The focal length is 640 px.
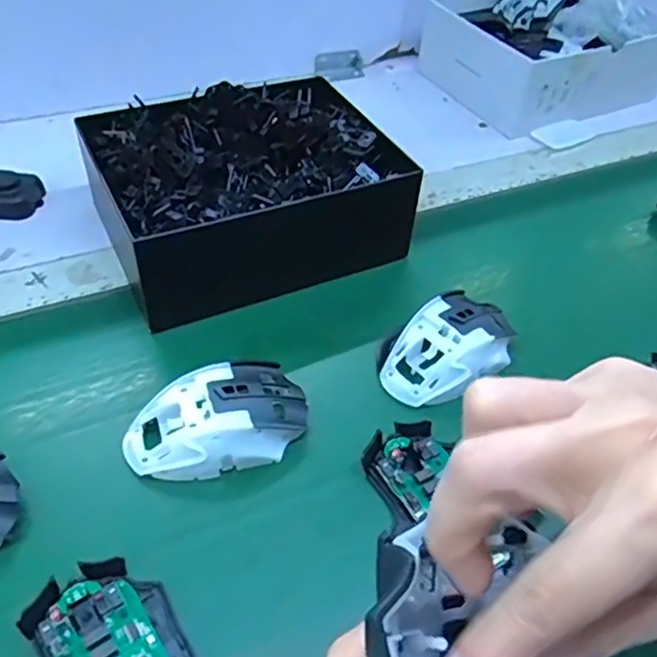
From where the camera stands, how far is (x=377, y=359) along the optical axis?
472mm

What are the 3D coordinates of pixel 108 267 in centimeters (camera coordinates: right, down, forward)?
(-18.0, -5.0, 52.5)

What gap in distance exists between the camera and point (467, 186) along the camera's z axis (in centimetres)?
63.7

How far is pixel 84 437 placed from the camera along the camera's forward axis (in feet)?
1.349

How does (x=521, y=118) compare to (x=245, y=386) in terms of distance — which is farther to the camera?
(x=521, y=118)

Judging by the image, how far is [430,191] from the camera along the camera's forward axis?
0.630 meters

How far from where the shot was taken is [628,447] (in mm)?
161

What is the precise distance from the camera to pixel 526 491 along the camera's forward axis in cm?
16.3

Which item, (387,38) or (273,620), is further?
(387,38)

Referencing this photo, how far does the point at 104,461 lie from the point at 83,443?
2.0cm

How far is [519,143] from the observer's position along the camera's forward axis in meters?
0.717

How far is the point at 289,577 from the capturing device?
0.377 metres

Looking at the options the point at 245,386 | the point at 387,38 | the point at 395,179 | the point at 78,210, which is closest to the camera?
the point at 245,386

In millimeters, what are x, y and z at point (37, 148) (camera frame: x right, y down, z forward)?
(-295, -183, 651)

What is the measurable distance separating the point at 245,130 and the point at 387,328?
0.213 meters

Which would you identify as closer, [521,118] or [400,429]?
[400,429]

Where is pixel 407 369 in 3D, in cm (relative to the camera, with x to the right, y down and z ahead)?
(5.6, 2.9, 45.6)

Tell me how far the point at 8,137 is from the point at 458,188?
1.518 ft

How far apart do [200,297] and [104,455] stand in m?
0.141

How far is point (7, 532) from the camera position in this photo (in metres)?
0.359

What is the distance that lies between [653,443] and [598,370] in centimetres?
3.6

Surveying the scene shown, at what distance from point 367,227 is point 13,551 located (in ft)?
1.109

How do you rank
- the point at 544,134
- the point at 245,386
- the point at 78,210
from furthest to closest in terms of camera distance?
the point at 544,134 > the point at 78,210 > the point at 245,386
